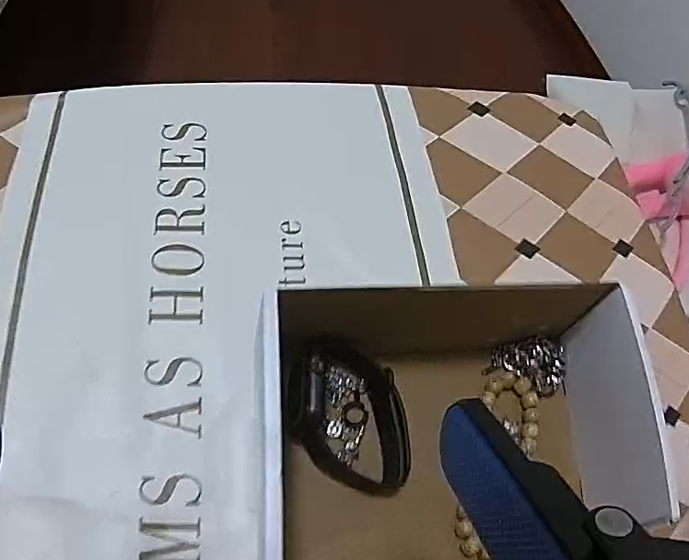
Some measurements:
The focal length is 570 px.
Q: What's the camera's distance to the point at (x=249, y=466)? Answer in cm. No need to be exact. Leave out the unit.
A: 25
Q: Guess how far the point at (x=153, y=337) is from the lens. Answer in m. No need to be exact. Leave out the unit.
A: 0.27
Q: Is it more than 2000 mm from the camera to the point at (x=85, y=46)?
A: Nope
